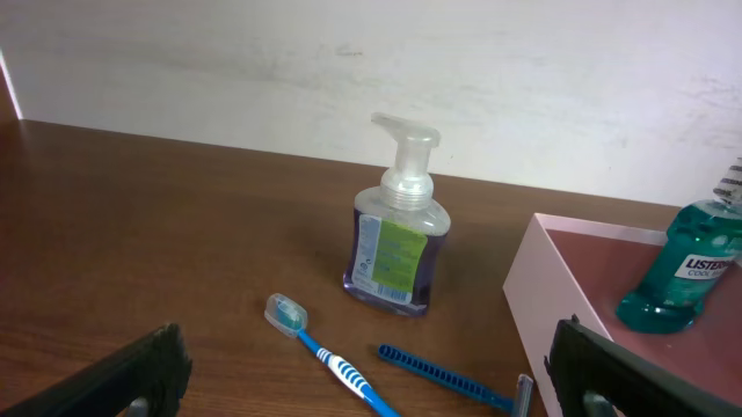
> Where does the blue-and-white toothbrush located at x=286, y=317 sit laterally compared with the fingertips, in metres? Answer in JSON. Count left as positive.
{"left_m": 0.068}
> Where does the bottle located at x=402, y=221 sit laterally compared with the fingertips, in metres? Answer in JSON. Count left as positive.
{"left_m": -0.024}
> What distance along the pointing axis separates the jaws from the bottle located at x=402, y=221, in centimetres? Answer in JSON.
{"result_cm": 18.6}
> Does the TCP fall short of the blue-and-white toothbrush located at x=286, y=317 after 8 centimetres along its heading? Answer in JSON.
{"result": true}
